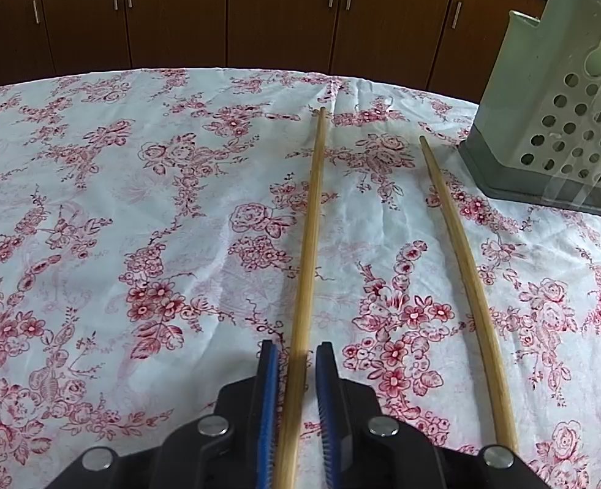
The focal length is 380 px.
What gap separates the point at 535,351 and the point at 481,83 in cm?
145.9

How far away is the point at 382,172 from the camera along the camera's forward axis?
0.698ft

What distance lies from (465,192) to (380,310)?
0.351 feet

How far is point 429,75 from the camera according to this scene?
128.0cm

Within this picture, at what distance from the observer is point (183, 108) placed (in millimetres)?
242

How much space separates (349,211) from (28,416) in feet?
0.555

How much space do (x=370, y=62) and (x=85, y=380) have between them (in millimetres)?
1393

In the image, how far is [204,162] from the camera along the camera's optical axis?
20.2 centimetres

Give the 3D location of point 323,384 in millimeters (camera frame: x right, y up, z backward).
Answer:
(6, -38, -98)

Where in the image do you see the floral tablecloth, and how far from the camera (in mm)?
(53,262), 146 mm

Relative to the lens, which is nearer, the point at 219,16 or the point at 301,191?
the point at 301,191

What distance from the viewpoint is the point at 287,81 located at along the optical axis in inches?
11.15

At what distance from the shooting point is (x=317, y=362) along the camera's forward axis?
11.3 cm

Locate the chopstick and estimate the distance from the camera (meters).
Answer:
(305, 287), 0.152 meters

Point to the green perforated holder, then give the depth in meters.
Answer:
[579,108], 0.160 meters

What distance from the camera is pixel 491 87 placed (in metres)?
0.199

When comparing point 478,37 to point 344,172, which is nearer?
point 344,172

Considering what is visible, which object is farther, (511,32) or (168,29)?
(168,29)

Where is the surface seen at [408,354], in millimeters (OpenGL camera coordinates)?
(42, -42, -136)

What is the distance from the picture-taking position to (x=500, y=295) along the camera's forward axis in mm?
161
